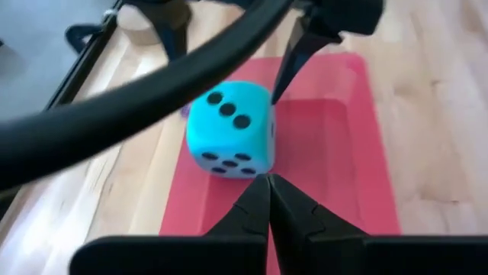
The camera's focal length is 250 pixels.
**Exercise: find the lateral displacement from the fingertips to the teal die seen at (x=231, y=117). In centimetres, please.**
Looks like 2.4 centimetres left.

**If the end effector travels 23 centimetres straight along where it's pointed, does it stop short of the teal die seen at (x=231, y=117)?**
no

